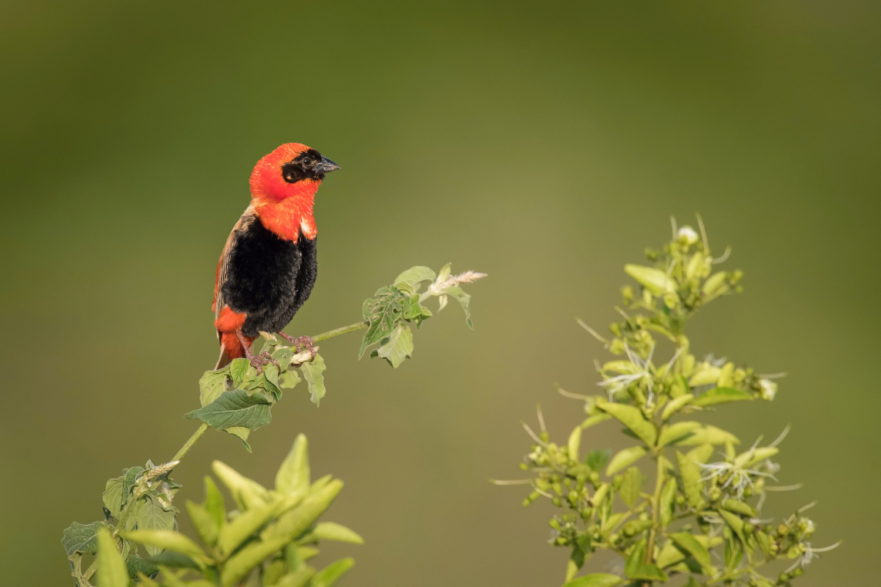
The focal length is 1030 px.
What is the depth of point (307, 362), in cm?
43.7
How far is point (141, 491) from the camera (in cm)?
39.6
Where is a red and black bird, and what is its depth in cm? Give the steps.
Pixel: (269, 253)
Endpoints: (225, 364), (303, 144)
Size in pixels = sqrt((303 - 225)**2 + (364 - 144)**2) = 233 px
Real size ~ 12.7 cm
Depth = focal length * real size / size in pixels = 1030 * 12.7 / 233 = 56.1 cm
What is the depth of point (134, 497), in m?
0.398
